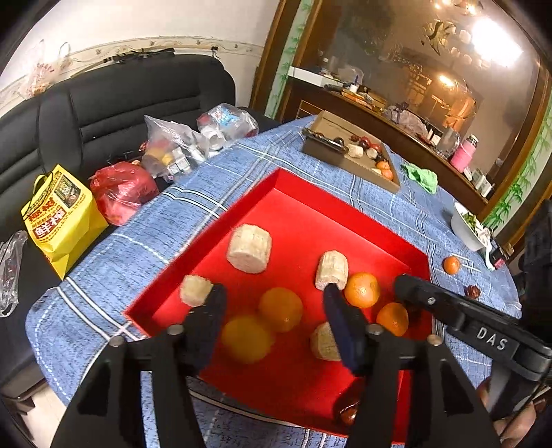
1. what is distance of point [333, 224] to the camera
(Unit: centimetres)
~26.5cm
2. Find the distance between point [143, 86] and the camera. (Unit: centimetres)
~62.5cm
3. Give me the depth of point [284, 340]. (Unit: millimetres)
~151mm
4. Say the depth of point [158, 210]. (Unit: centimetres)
~19.4cm
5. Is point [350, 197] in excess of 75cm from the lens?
no
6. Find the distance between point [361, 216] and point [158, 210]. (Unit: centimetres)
~23.4cm
